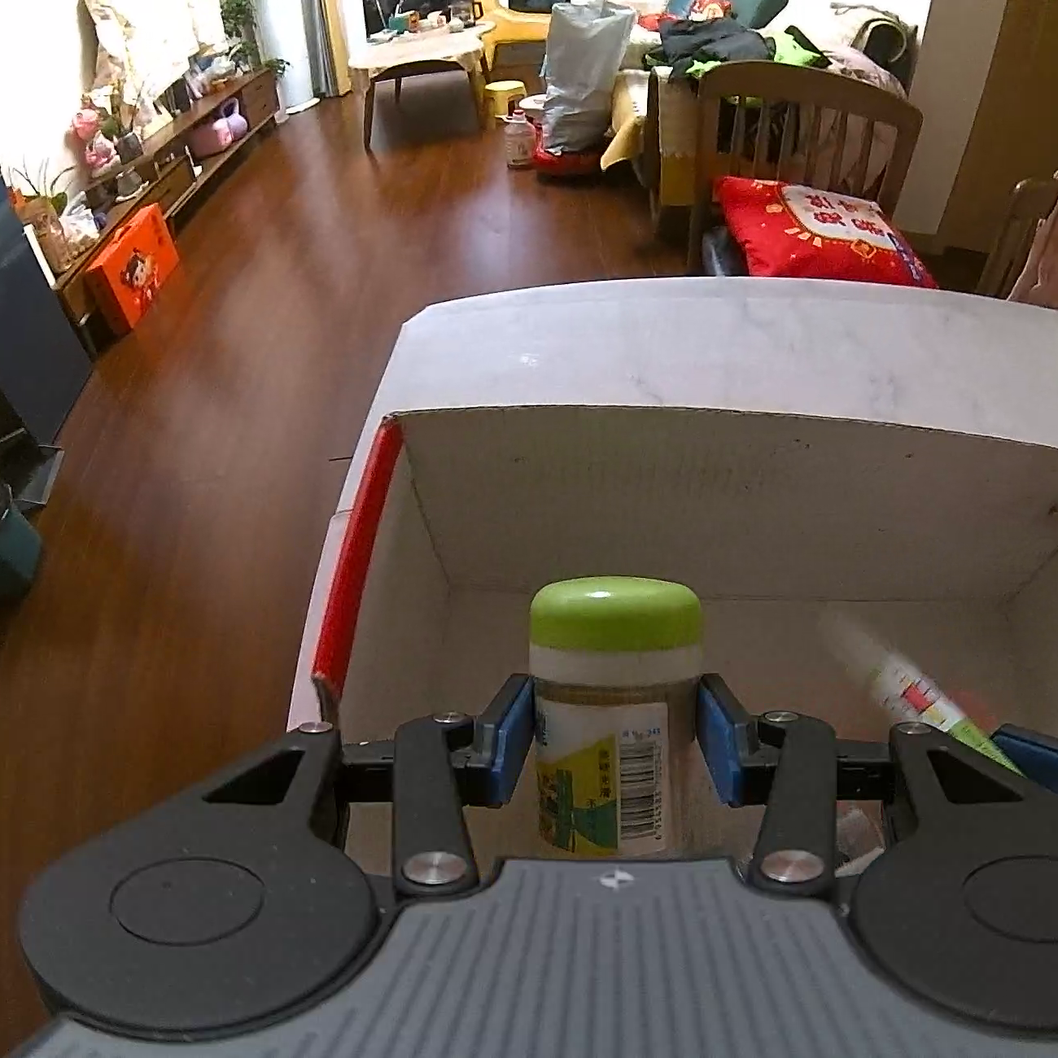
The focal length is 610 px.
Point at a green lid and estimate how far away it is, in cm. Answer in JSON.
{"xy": [591, 611], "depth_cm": 14.0}
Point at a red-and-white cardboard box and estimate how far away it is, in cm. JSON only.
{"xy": [1016, 567], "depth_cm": 23.9}
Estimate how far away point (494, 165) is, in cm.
219.6
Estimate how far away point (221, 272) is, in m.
1.77
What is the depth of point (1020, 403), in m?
0.36
